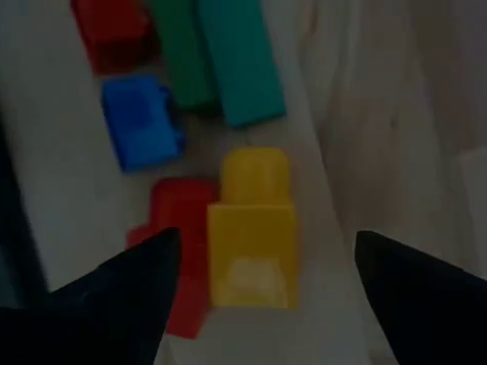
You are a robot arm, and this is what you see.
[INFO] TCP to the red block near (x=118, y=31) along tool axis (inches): 1.3
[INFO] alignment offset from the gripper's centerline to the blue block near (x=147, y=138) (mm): 45 to the left and 30 up
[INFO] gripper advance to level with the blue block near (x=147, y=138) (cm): 2.1
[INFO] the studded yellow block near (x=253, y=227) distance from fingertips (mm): 9
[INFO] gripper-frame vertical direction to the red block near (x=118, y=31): up
